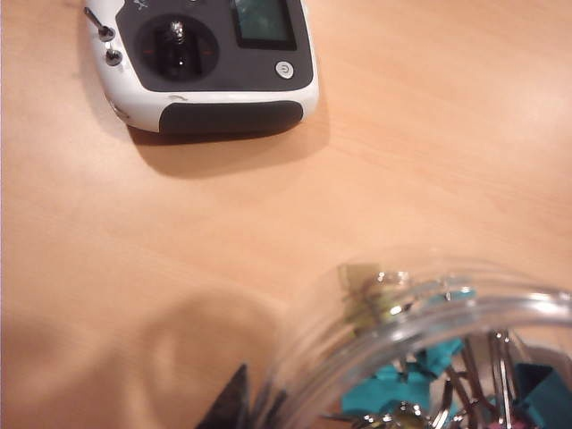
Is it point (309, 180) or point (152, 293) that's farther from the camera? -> point (309, 180)
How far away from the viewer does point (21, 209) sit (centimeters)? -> ~27.4 centimeters
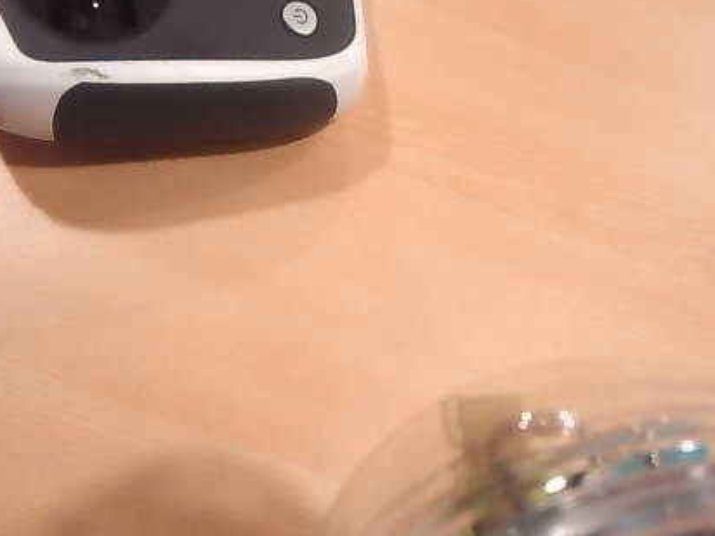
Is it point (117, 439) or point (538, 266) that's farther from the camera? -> point (538, 266)
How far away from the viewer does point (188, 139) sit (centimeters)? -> ~29.3 centimeters
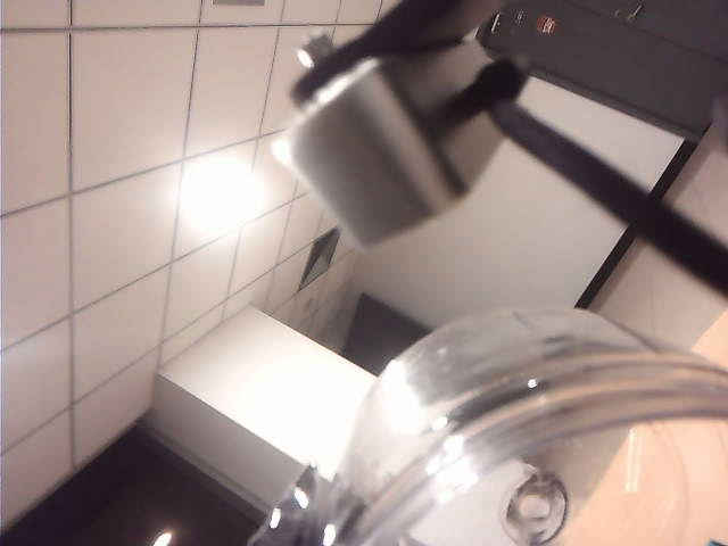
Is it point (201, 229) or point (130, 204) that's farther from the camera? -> point (201, 229)
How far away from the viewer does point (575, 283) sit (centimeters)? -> ~419.0 centimeters
